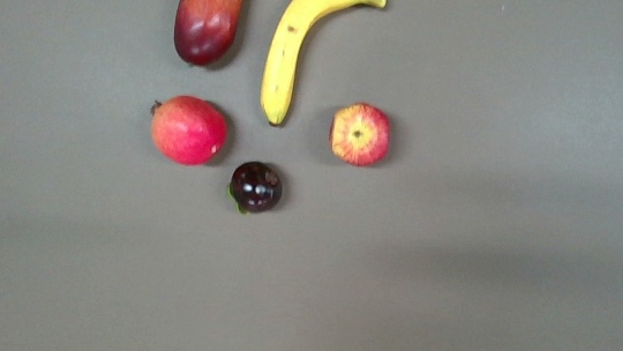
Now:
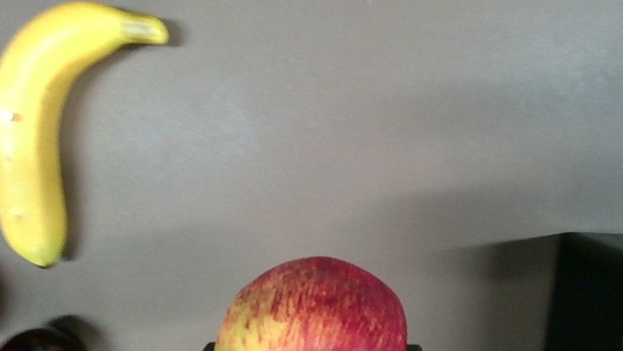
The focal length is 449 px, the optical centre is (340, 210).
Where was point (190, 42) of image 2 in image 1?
[394, 11]
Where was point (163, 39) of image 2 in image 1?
[383, 5]
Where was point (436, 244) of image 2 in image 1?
[508, 164]
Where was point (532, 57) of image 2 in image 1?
[589, 62]
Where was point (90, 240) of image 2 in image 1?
[298, 117]
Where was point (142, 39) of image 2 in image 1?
[371, 2]
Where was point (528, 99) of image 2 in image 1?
[582, 87]
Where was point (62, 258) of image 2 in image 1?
[277, 124]
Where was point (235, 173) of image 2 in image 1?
[399, 94]
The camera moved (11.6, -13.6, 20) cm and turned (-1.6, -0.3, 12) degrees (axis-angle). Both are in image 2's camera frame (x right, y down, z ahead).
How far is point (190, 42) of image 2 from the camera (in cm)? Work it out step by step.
Same point in image 1: (394, 11)
Lens distortion: small
Without the rotation = (394, 11) rotated by (1.6, 0.3, -12) degrees = (353, -11)
Shift in x = 353 - 190 = 163 px
Pixels from centre = 353 - 340 = 13 px
Depth = (focal length × move right - pixels from centre × move ahead) / shift = (449 × 11.6 - 13 × 20) / 163 = (5208.4 - 260) / 163 = 4948.4 / 163 = 30.4 cm
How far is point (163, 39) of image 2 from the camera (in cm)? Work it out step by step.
Same point in image 1: (383, 5)
Lens distortion: small
Without the rotation = (383, 5) rotated by (1.6, 0.3, -12) degrees = (340, -15)
Shift in x = 340 - 163 = 177 px
Pixels from centre = 340 - 340 = 0 px
Depth = (focal length × move right - pixels from centre × move ahead) / shift = (449 × 11.6 - 0 × 20) / 177 = (5208.4 - 0) / 177 = 5208.4 / 177 = 29.4 cm
